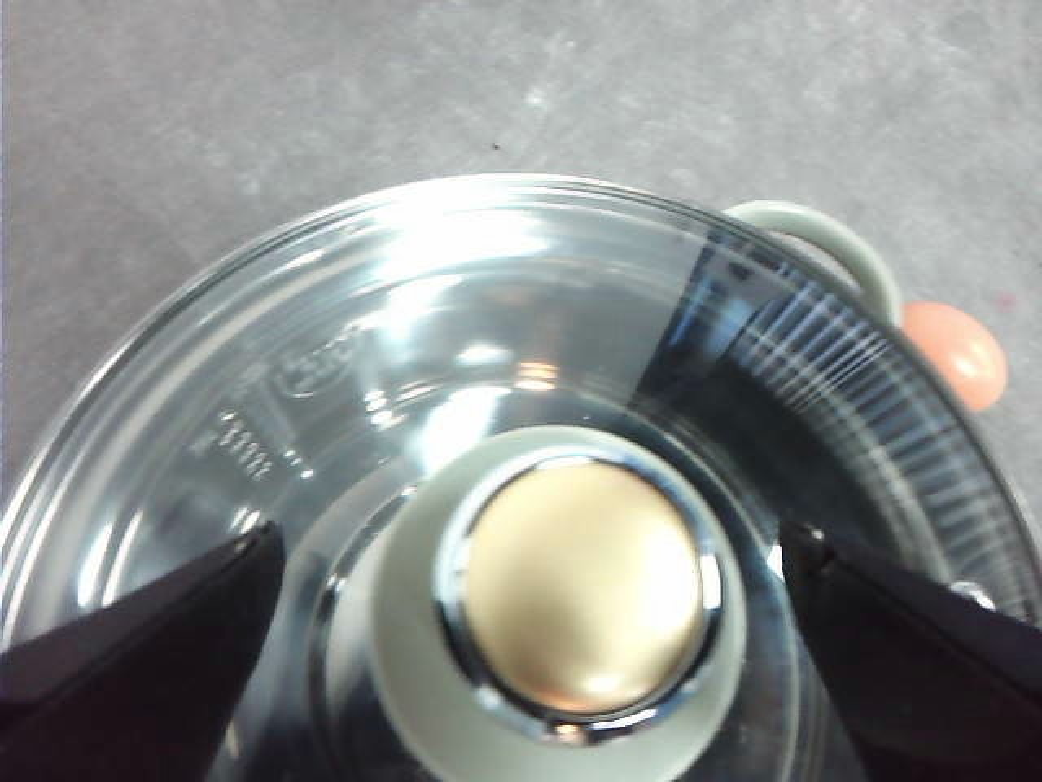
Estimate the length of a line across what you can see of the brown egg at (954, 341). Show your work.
Actual size ≈ 5.4 cm
Opposite edges: (920, 301), (1001, 395)
Size in pixels = sqrt((1001 - 920)^2 + (395 - 301)^2) = 124 px
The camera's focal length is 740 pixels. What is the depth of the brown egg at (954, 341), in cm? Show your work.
Depth = focal length * actual size / size in pixels = 740 * 5.4 / 124 = 32.2 cm
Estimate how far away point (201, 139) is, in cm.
37.2
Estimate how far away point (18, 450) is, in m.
0.306
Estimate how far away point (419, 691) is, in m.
0.128
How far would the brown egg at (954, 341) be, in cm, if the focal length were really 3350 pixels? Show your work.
Depth = focal length * actual size / size in pixels = 3350 * 5.4 / 124 = 145.9 cm
